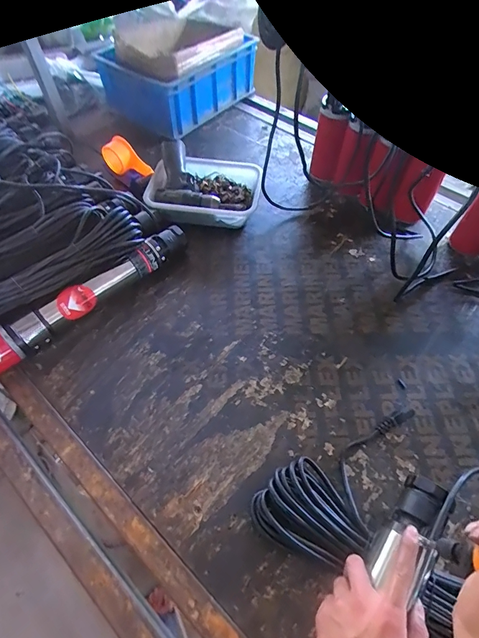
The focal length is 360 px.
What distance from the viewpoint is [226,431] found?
0.559 m

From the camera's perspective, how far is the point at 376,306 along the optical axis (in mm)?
688

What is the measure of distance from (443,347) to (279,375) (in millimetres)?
303

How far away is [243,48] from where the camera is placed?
110.7 cm

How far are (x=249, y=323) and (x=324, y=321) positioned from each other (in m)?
0.141

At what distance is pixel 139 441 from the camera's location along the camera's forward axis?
549 millimetres

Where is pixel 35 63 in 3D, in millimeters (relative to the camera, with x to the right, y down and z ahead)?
(-514, -643, 905)

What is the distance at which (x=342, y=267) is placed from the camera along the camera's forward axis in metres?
0.754

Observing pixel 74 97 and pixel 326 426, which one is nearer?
pixel 326 426

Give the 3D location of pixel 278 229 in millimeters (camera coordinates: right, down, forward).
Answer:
(89, -205, 824)

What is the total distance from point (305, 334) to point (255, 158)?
0.652 metres

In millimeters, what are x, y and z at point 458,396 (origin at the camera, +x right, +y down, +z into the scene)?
(364, 129, 597)

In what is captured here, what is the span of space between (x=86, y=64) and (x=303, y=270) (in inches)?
47.05

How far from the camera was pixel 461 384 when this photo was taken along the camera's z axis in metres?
0.609

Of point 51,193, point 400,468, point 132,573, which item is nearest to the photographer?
point 400,468

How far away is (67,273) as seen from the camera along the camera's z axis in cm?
63.3

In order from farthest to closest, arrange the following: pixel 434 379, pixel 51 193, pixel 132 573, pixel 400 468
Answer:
pixel 132 573 → pixel 51 193 → pixel 434 379 → pixel 400 468

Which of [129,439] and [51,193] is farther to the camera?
[51,193]

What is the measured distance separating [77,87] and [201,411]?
117.6 centimetres

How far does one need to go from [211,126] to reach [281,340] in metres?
0.808

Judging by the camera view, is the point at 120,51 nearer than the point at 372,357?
No

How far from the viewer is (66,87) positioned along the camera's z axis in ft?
3.790

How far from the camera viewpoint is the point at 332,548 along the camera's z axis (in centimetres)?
45.0
